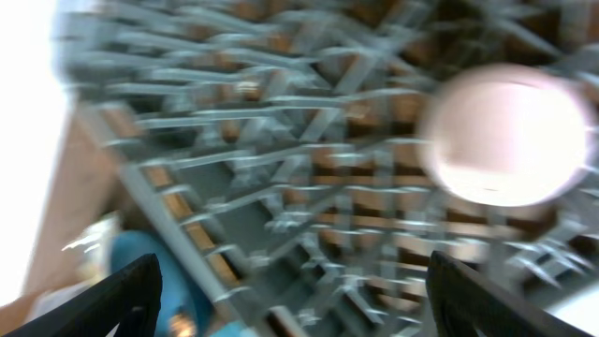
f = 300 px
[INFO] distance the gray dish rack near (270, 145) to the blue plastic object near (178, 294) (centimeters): 30
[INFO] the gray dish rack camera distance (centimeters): 30
